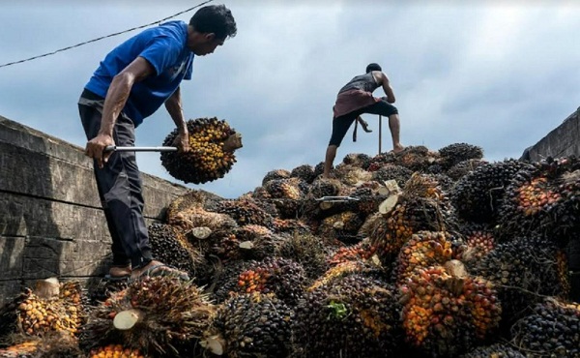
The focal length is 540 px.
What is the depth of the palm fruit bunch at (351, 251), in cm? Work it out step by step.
Edges: (328, 262), (373, 246)
Physical size ≈ 31.0 cm
Size in the image = √((373 - 328)² + (262 - 246)²) = 48 px
Distance from the camera = focal length · physical size / size in the image = 540 · 31.0 / 48 = 348.8 cm
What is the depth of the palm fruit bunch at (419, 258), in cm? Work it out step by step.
Edges: (392, 271), (451, 241)
Physical size ≈ 33.7 cm
Size in the image = √((451 - 392)² + (271 - 241)²) = 66 px
Distance from the camera = focal length · physical size / size in the image = 540 · 33.7 / 66 = 275.7 cm
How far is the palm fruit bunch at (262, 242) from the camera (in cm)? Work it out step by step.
Edges: (238, 241), (283, 241)
Physical size ≈ 33.6 cm
Size in the image = 283 - 238 = 45 px
Distance from the camera = focal length · physical size / size in the image = 540 · 33.6 / 45 = 403.2 cm
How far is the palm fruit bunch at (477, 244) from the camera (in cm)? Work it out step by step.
Edges: (473, 223), (473, 265)
Physical size ≈ 23.9 cm
Size in the image = 265 - 223 = 42 px
Distance from the camera = focal length · physical size / size in the image = 540 · 23.9 / 42 = 307.3 cm
